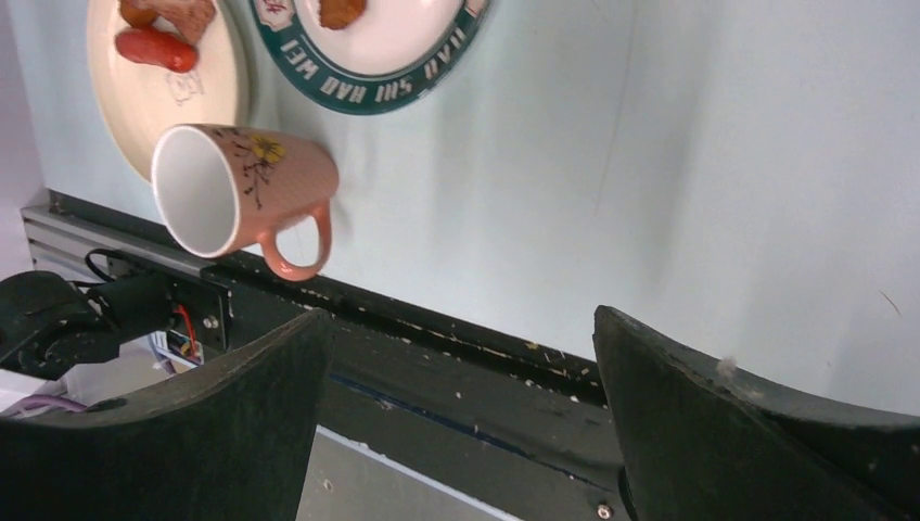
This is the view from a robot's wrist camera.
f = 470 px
Please provide the x, y, z coordinates, in mm, of the mug in a frame centered at the closed fingertips of the gripper and aligned with the camera (x right, y down, z forward). (-129, -65, 121)
Tell me the x, y, z offset in mm from the gripper's fingertips to the red sausage, along camera axes x right, y down, z forward. (-261, -196, 233)
